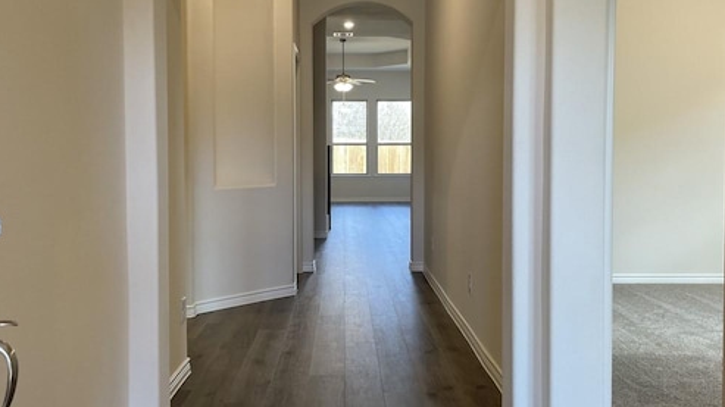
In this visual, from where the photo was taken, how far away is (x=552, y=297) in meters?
2.42

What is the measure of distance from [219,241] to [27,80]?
11.4 feet

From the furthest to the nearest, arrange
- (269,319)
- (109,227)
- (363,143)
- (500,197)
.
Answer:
1. (363,143)
2. (269,319)
3. (500,197)
4. (109,227)

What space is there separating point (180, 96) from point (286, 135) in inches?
82.3

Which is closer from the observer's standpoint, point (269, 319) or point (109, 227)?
point (109, 227)

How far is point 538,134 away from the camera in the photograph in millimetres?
2505

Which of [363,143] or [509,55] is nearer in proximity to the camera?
[509,55]

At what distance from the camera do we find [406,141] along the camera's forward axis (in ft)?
48.2

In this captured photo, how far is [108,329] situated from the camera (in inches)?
89.1

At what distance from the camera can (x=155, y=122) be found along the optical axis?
2.47m

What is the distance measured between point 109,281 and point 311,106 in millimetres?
4519

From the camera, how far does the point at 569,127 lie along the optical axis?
7.83 feet

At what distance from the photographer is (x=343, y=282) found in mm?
6120

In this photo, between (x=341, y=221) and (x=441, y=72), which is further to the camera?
(x=341, y=221)

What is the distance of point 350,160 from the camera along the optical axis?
581 inches

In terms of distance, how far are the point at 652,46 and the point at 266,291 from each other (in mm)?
3979

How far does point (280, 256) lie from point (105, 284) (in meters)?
3.24

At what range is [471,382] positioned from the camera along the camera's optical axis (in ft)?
11.5

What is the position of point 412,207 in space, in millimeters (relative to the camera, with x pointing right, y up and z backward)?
(523, -44, -6731)

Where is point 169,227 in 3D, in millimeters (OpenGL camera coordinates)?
(-914, -111, -3026)

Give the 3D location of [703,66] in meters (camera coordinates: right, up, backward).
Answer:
(3.00, 1.21, -5.67)

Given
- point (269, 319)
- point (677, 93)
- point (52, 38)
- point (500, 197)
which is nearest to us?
point (52, 38)

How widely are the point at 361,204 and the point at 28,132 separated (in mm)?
12776
